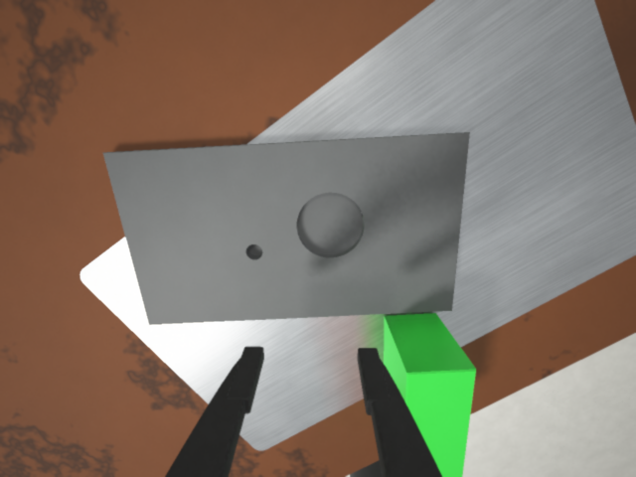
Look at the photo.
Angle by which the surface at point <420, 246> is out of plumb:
90°
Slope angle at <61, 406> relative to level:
0°
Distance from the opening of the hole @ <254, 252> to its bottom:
0.007 m
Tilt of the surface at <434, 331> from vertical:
0°
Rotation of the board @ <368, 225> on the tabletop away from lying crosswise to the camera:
3°
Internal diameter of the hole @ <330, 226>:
0.044 m
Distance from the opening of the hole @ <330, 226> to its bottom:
0.006 m
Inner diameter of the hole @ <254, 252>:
0.011 m
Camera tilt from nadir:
18°
